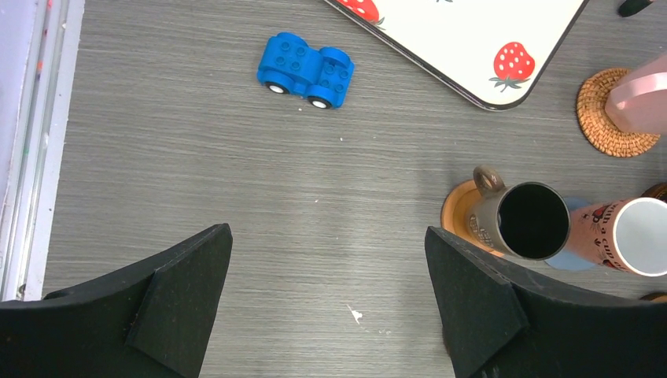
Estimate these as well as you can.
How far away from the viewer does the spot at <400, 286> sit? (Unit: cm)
36.4

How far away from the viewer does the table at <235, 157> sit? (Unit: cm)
36.4

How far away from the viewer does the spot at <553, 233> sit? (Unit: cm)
29.7

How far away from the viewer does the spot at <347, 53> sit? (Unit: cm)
38.3

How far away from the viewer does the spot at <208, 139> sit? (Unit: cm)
36.4

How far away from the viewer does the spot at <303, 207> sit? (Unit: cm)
36.4

